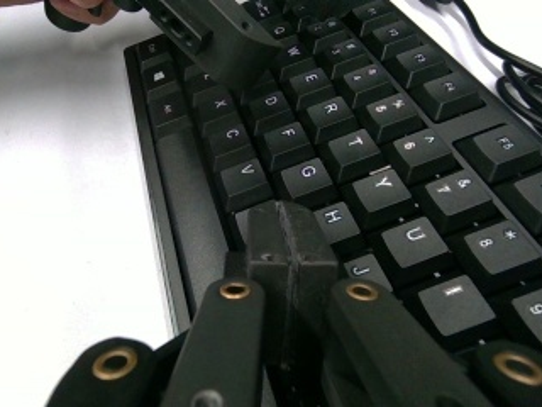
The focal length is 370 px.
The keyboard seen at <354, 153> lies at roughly 12.6 cm from the camera.
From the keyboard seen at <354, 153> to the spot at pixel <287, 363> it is 7.6 cm.
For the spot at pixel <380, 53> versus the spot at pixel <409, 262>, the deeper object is the spot at pixel <380, 53>.
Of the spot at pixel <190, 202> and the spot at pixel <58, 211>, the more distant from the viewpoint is the spot at pixel <58, 211>.
